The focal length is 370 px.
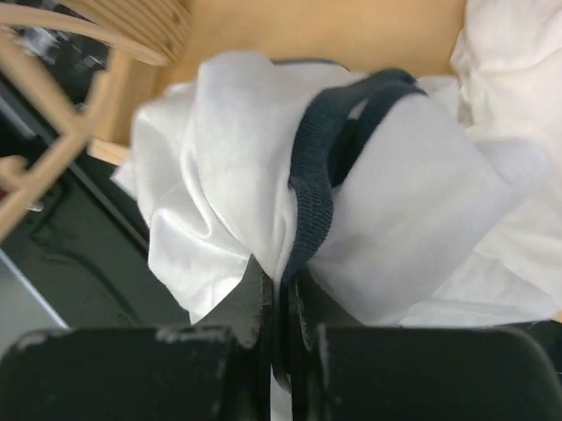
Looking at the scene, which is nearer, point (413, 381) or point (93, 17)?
point (413, 381)

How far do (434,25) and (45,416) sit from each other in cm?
33.2

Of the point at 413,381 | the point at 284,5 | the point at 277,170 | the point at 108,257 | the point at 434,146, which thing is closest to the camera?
the point at 413,381

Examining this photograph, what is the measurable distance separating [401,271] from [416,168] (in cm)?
4.0

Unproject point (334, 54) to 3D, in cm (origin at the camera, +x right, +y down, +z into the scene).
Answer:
(4.4, -12.8, 30.3)

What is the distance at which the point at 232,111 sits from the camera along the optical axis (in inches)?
5.22

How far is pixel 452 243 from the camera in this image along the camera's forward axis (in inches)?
5.48

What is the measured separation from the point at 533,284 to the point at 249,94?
0.732ft

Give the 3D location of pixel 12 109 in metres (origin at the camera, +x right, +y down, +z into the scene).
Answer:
(-0.281, -0.106, 0.389)

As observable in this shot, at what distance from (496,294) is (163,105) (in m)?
0.231

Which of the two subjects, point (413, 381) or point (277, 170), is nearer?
point (413, 381)

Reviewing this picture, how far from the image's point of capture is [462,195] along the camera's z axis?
0.459 feet

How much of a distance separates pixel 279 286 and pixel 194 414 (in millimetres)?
74

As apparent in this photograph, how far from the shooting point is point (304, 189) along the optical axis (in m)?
0.117

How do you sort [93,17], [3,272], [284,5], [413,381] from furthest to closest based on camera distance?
[3,272] > [284,5] > [93,17] > [413,381]

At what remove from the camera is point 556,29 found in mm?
246

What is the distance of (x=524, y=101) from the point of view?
0.874 feet

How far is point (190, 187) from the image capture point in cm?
13.9

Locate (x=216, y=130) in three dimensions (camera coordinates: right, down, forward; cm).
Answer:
(-2.3, -2.8, 13.2)

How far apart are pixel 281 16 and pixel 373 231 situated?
0.813ft

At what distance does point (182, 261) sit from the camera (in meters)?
0.144

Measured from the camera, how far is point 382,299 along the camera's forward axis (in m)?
0.134

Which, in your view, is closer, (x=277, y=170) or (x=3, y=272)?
(x=277, y=170)
